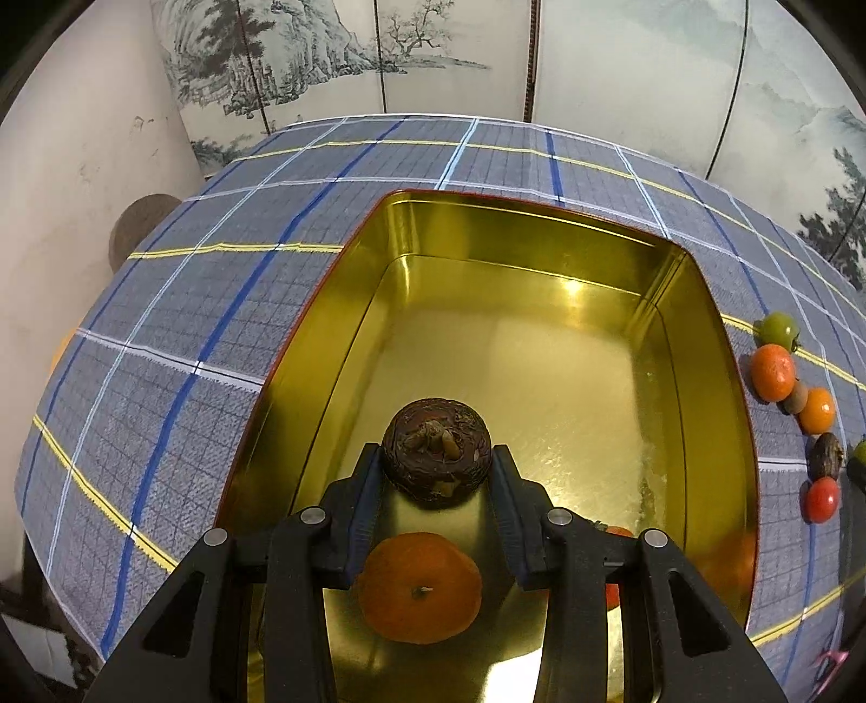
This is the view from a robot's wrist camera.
Query: Judging by the image, how wide do you think the dark brown wrinkled fruit at (437, 440) is?
Result: 39 mm
Query: What's the camera depth reading for the dark brown wrinkled fruit at (437, 440)?
Result: 108 mm
